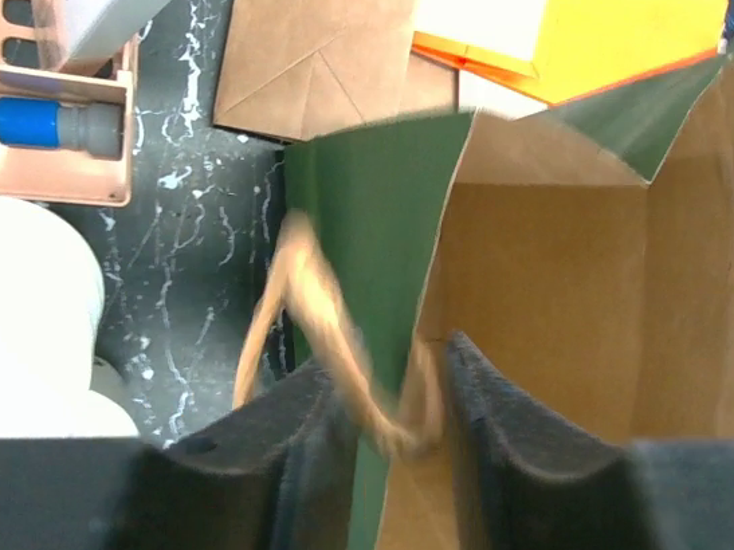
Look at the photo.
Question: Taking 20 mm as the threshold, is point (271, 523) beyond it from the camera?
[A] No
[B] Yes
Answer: [B]

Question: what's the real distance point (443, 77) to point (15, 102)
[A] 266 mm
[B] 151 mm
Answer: [A]

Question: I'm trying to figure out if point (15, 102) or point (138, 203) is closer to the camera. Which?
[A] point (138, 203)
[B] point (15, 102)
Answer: [B]

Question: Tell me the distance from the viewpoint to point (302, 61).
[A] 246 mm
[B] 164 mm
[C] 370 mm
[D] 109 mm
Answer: [C]

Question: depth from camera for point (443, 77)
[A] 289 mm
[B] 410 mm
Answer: [B]

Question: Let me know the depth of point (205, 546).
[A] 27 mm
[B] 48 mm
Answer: [B]

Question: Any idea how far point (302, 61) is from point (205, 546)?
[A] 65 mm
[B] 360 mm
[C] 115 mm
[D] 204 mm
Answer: [B]

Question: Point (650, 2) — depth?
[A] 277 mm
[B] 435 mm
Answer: [B]

